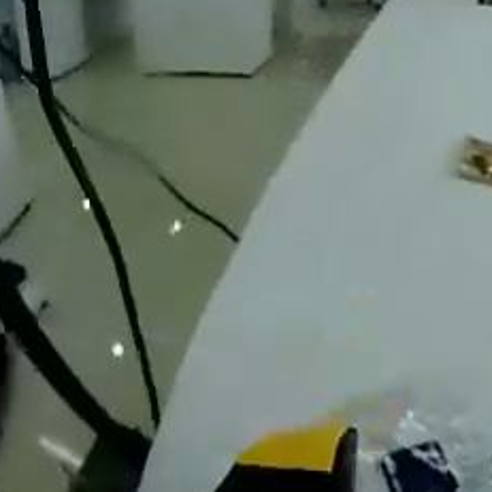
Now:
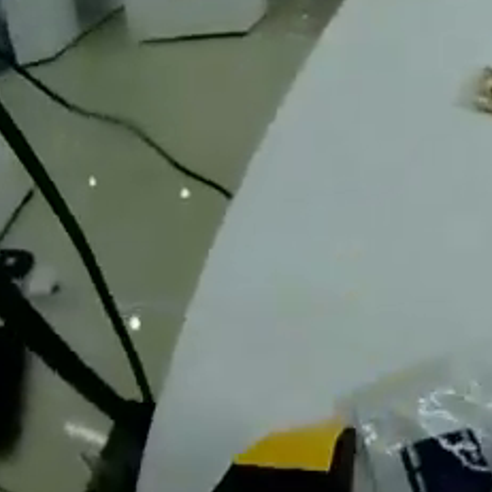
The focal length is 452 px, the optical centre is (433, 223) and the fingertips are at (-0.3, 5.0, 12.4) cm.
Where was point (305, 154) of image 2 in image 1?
[309, 204]
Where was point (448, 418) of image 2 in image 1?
[421, 430]
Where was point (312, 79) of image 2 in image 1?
[315, 135]
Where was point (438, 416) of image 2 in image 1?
[413, 428]
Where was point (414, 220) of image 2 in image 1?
[398, 270]
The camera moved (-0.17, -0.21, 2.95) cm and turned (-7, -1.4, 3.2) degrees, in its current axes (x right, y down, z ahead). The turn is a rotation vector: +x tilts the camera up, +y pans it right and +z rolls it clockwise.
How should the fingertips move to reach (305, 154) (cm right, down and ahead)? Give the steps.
In image 1: (309, 204)
Lens distortion: too large to triangulate
Estimated depth ≈ 22.0 cm
Right of the camera ≈ -6.5 cm
Down from the camera ≈ -3.5 cm
Offset = (right, down, depth) - fingertips = (-6.5, -3.5, 22.0) - (-0.3, 5.0, 12.4) = (-6.2, -8.5, 9.6) cm
Between the fingers? no
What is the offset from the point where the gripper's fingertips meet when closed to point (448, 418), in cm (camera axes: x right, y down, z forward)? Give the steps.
In image 1: (421, 430)
Lens distortion: too large to triangulate
Estimated depth ≈ 13.0 cm
Right of the camera ≈ 0.4 cm
Down from the camera ≈ 6.0 cm
Offset = (right, down, depth) - fingertips = (0.4, 6.0, 13.0) - (-0.3, 5.0, 12.4) = (0.7, 1.0, 0.6) cm
Between the fingers? maybe
